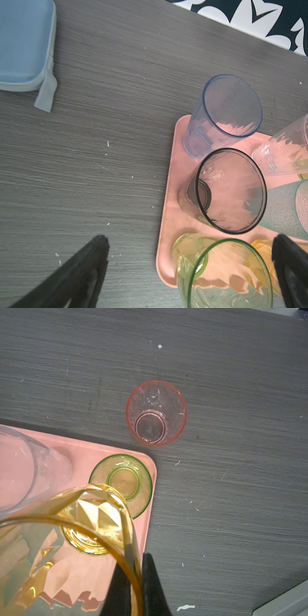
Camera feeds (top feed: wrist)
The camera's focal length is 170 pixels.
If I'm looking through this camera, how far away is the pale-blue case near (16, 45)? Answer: 0.299 m
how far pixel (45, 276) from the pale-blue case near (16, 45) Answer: 0.308 m
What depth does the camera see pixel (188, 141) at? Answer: 0.284 m
